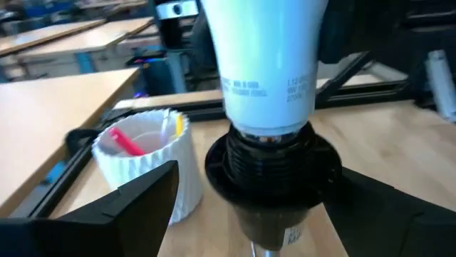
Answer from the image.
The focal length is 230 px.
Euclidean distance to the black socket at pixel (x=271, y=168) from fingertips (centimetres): 3
